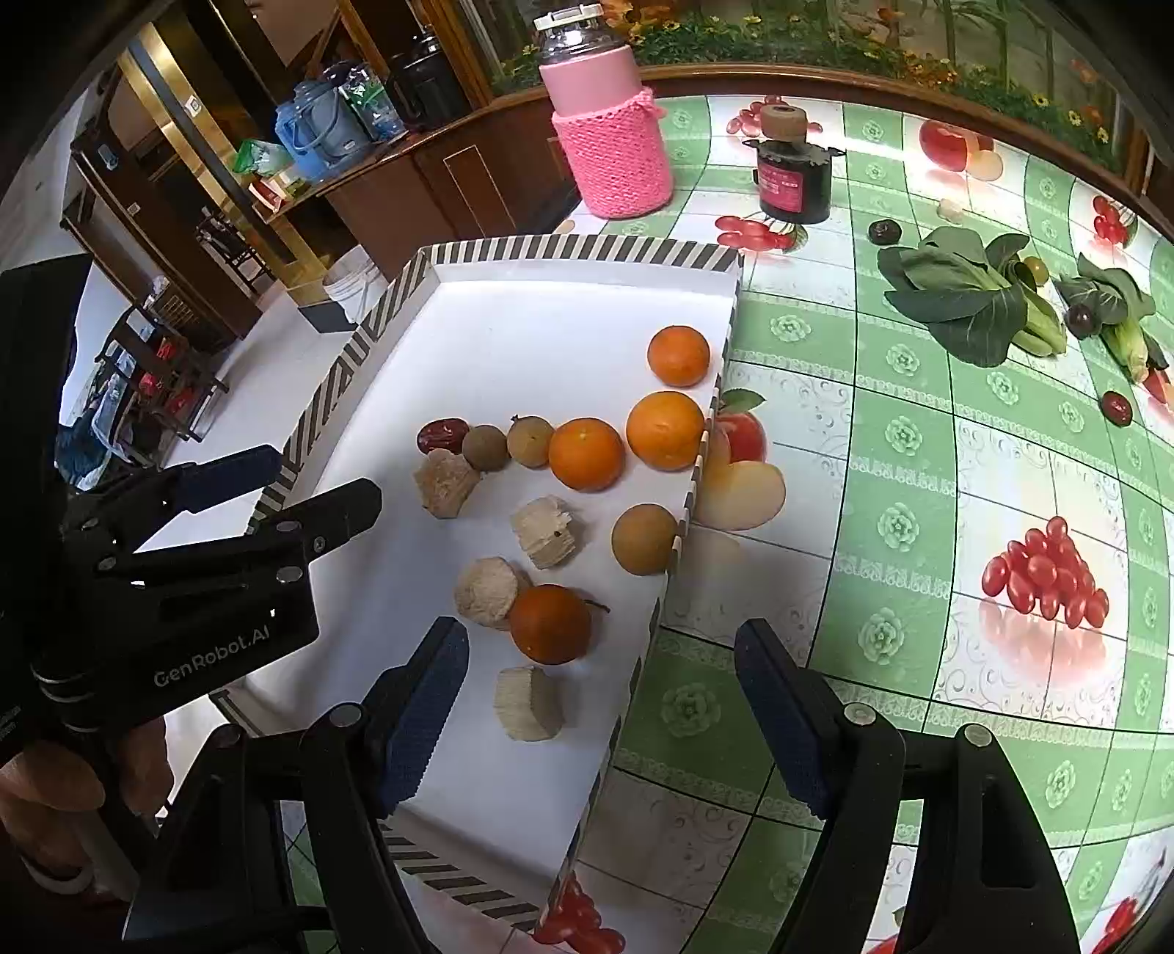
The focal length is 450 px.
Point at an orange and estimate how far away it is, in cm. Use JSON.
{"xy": [666, 425], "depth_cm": 17.9}
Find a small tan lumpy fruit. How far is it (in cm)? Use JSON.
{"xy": [642, 534], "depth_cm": 16.8}
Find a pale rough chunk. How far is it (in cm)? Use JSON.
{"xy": [527, 707], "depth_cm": 14.8}
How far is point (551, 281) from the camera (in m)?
0.269
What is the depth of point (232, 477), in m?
0.147
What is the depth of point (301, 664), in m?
0.199
